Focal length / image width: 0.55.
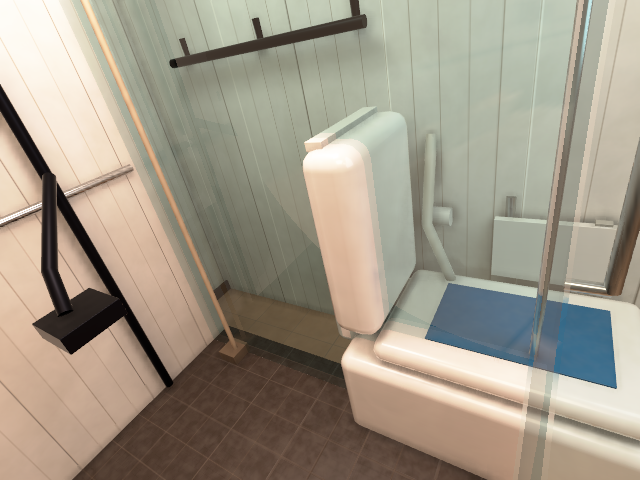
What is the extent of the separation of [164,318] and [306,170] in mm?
1330

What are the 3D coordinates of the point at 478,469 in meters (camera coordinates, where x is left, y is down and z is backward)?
(-0.580, 0.840, -1.322)

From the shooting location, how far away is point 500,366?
3.811ft

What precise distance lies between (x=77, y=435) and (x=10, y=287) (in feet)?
2.49

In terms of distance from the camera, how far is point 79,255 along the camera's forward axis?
5.091 feet

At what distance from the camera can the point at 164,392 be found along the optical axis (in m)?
1.97

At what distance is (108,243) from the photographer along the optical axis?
1649 mm

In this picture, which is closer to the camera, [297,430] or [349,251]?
[349,251]

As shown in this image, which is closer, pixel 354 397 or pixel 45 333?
pixel 45 333

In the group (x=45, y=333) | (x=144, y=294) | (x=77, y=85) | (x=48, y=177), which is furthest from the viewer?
(x=144, y=294)

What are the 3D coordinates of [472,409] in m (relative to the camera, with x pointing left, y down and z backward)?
(-0.498, 0.554, -1.180)

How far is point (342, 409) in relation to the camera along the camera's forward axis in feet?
5.51

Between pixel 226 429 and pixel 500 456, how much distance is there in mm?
1169

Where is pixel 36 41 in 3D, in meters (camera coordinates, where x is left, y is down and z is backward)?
(1.054, -0.738, -1.342)

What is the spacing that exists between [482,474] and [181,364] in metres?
1.59

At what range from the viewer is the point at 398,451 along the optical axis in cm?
147.1

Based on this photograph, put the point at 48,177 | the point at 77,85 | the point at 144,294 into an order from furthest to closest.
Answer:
the point at 144,294 → the point at 77,85 → the point at 48,177

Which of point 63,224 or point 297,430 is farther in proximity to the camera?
point 297,430

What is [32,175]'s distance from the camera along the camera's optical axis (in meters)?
1.38

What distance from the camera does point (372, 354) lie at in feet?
4.64

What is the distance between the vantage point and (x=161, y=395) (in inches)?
77.00

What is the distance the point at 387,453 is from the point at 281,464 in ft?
1.46

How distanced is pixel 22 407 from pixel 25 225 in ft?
2.39
